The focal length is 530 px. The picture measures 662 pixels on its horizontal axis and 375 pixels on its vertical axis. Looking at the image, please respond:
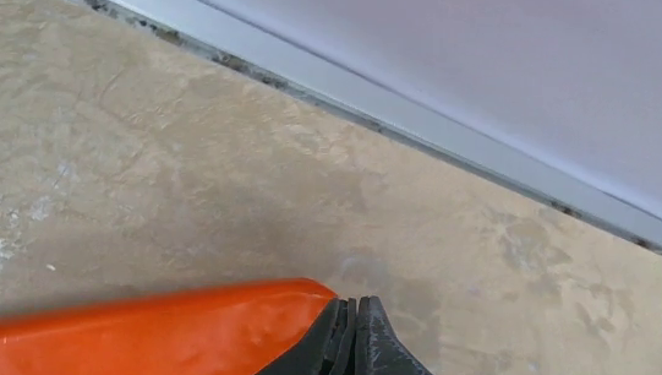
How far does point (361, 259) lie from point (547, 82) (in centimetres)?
14.3

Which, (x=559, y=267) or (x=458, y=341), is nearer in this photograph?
(x=458, y=341)

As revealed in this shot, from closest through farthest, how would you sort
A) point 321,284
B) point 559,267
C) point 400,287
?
point 321,284
point 400,287
point 559,267

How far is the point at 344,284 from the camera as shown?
11.35 inches

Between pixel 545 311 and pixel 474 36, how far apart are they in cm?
18.7

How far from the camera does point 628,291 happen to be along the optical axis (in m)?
0.36

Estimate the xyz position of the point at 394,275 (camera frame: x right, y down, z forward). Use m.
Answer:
(0.037, 0.051, 0.300)

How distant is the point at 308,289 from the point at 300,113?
0.316 feet

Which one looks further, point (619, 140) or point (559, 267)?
point (559, 267)

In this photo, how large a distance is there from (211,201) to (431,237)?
129mm

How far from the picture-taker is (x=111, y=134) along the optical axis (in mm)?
260

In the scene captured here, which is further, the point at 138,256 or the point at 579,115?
the point at 579,115

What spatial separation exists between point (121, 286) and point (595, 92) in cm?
26.5

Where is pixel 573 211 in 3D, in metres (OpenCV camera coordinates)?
(0.174, 0.017, 0.361)

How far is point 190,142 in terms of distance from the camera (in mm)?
272

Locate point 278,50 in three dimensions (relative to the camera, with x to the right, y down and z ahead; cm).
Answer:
(-2.8, -7.4, 29.7)

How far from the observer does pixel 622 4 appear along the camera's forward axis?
22.6 centimetres

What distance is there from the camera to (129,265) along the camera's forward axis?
252 mm

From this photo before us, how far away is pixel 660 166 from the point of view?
332 millimetres

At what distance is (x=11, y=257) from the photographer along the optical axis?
23.7 cm

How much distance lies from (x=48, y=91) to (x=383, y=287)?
0.627 feet

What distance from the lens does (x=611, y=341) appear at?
13.85 inches

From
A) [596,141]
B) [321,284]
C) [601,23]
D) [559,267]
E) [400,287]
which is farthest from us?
[559,267]
